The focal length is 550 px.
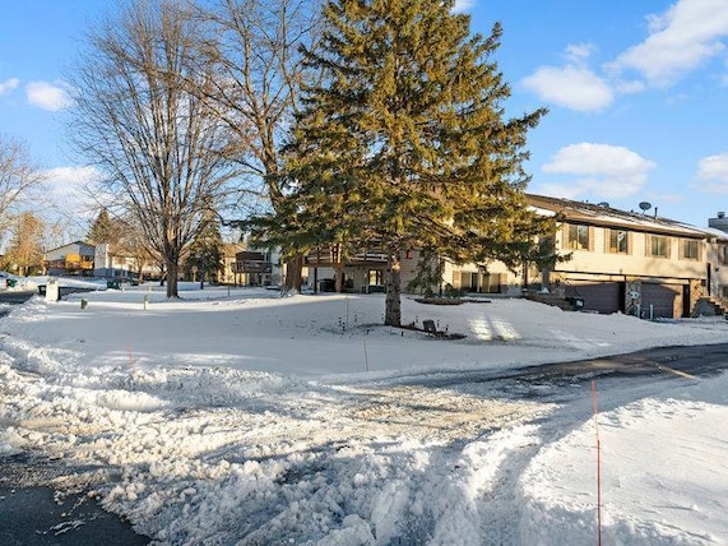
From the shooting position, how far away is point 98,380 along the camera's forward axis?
9.47 metres

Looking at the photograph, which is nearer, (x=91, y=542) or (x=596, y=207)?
(x=91, y=542)

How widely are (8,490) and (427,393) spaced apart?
6055 mm

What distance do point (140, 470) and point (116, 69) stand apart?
995 inches

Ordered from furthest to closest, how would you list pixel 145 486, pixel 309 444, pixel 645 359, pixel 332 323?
pixel 332 323, pixel 645 359, pixel 309 444, pixel 145 486

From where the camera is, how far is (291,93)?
82.3 ft

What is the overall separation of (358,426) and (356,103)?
428 inches

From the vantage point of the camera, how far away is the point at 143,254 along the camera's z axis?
69.1 m

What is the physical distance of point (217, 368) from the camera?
10648mm

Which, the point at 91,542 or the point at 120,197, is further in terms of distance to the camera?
the point at 120,197

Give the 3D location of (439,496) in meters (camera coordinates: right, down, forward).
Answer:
(0.62, 1.85, 4.52)

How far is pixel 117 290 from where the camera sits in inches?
1858

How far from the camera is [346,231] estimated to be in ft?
46.3

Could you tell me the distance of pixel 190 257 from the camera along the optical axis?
74737 mm

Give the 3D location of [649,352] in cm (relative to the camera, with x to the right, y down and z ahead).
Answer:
(839, 234, 1608)

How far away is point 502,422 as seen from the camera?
722 cm

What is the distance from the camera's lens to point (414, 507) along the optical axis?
4350 mm

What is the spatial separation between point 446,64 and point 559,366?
872cm

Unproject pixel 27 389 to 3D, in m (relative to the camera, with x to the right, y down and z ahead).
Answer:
(-5.36, 1.86, 8.66)

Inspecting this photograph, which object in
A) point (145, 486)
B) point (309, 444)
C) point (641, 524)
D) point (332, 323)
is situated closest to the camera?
point (641, 524)

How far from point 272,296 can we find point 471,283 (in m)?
10.6

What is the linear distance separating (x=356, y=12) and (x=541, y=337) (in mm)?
11810

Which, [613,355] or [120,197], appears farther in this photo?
[120,197]
